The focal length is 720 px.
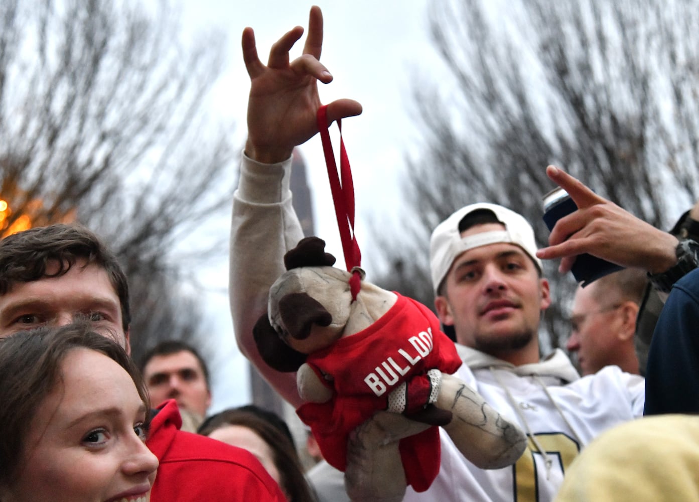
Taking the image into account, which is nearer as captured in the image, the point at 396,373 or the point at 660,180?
the point at 396,373

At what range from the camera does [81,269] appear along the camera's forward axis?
201 centimetres

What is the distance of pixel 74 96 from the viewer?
7.98m

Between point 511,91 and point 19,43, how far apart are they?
642 centimetres

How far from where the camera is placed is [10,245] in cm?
200

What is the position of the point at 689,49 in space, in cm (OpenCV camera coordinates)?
(380, -225, 805)

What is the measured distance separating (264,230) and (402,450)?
2.78 feet

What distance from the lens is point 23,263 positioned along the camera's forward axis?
1.95 m

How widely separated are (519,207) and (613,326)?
7.32 m

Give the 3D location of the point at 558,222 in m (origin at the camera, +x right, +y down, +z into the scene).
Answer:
(0.68, -0.09, 2.34)

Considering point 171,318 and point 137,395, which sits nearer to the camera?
point 137,395

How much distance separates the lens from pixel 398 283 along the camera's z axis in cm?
1886

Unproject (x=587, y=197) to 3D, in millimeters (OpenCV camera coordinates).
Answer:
(772, -173, 2330)

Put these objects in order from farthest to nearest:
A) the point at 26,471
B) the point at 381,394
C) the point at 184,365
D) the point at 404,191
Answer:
the point at 404,191 → the point at 184,365 → the point at 381,394 → the point at 26,471

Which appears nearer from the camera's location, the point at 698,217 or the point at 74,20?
the point at 698,217

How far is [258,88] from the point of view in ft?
6.98

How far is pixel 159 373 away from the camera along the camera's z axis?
489 cm

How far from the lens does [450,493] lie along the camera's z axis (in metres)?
2.48

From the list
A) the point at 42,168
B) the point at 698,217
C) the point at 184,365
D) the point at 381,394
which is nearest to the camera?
the point at 381,394

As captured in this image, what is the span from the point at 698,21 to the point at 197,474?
316 inches

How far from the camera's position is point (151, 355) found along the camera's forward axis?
525 cm

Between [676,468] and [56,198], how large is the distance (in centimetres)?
825

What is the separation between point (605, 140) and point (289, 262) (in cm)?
832
